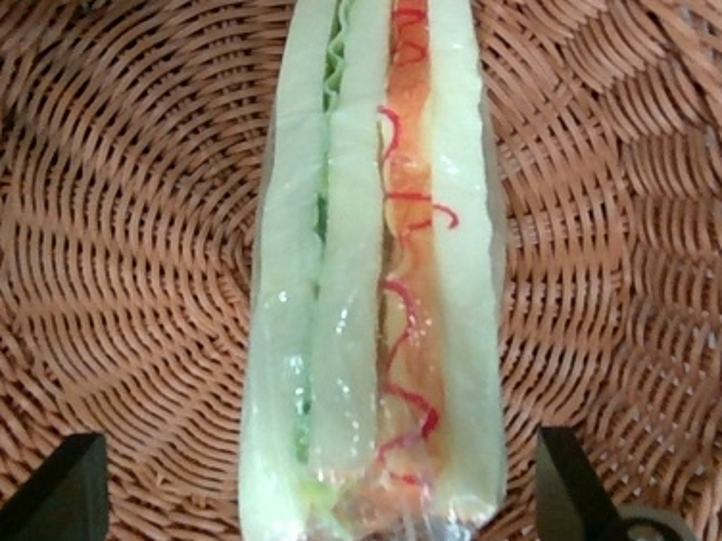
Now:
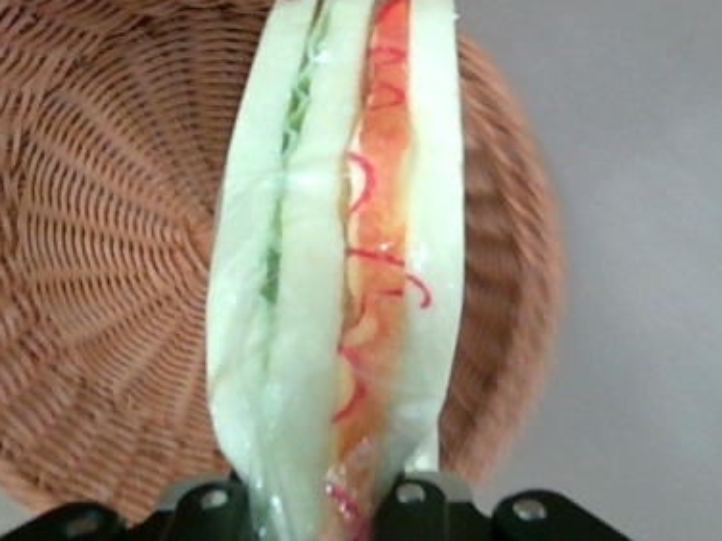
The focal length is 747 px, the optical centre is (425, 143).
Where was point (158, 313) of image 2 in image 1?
[198, 358]
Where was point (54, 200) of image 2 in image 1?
[52, 204]
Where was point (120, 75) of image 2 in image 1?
[144, 27]
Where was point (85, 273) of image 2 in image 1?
[96, 304]
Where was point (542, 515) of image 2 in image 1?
on the gripper
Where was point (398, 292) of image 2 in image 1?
moved
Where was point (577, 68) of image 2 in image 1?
out of view
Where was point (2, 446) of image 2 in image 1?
out of view
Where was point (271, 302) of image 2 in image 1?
moved
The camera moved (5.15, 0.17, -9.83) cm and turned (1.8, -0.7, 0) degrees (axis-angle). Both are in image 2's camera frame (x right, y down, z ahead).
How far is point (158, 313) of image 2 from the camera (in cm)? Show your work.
Match in image 1: (198, 358)
Lens distortion: small
With the camera's turn undone = (198, 358) rotated by (-1.8, 0.7, 0) degrees = (206, 383)
Disparity in y = 383 − 313 = 70 px
Pixels from centre = 383 − 143 = 240 px
Depth = (focal length × move down − pixels from centre × move ahead) / disparity = (747 × 0.17 − 240 × (-9.83)) / 70 = (126.99 − (-2359.2)) / 70 = 2486.19 / 70 = 35.5 cm
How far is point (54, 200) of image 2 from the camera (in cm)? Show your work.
Match in image 1: (52, 204)
Lens distortion: small
With the camera's turn undone = (52, 204) rotated by (-1.8, 0.7, 0) degrees = (62, 227)
Disparity in y = 227 − 200 = 27 px
Pixels from centre = 227 − 143 = 84 px
Depth = (focal length × move down − pixels from centre × move ahead) / disparity = (747 × 0.17 − 84 × (-9.83)) / 27 = (126.99 − (-825.72)) / 27 = 952.71 / 27 = 35.3 cm
